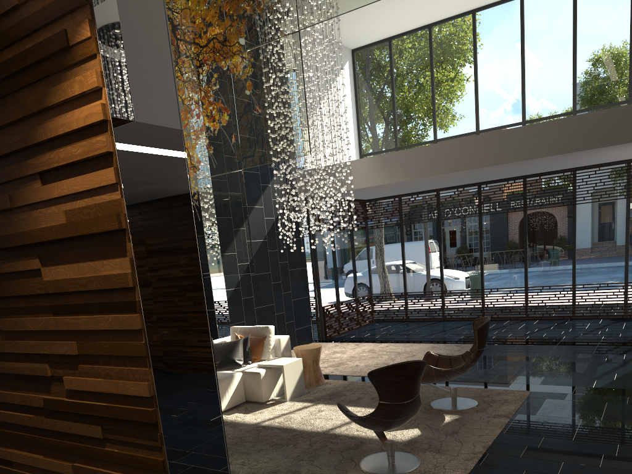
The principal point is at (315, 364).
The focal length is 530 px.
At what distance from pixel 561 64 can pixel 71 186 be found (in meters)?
10.5

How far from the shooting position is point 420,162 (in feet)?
29.4

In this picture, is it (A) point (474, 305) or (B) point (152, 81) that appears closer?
(B) point (152, 81)

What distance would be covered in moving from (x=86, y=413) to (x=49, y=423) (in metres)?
0.29

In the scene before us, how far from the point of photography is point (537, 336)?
905 centimetres

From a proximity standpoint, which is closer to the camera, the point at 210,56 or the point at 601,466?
the point at 210,56

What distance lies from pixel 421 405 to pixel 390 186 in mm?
6802

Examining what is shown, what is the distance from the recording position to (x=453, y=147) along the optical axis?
28.2 feet

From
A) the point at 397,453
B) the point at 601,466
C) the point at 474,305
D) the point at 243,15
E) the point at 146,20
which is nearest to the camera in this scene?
the point at 146,20

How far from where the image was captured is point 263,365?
654 cm

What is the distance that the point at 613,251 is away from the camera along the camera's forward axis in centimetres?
974

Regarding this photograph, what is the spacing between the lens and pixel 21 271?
2.10 meters

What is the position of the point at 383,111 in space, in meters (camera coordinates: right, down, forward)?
(1.45, -5.45, 11.44)

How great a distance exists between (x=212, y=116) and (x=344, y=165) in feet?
23.6

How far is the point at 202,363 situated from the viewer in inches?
79.8

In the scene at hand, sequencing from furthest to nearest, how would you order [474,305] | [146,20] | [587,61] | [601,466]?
[474,305]
[587,61]
[601,466]
[146,20]

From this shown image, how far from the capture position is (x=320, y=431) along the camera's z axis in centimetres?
529

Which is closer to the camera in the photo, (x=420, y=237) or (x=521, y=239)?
(x=521, y=239)

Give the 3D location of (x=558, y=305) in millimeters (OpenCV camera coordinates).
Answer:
(4730, -1162, 10366)

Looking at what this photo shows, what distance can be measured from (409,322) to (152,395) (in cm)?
1062

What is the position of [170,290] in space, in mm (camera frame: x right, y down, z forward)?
(-516, -263, 1883)

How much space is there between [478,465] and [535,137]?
5997 mm

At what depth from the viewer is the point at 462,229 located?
11106 millimetres
